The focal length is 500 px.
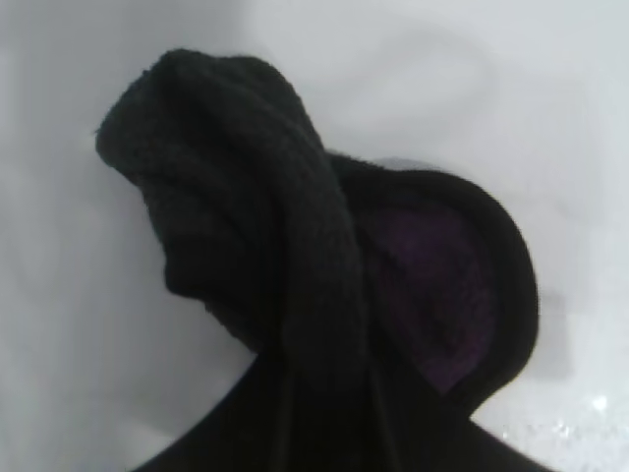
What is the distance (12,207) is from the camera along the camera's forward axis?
0.516 ft

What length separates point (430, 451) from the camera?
0.067 metres

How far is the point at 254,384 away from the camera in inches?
3.45

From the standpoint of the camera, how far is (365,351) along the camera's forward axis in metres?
0.098

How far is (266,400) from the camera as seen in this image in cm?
8.2
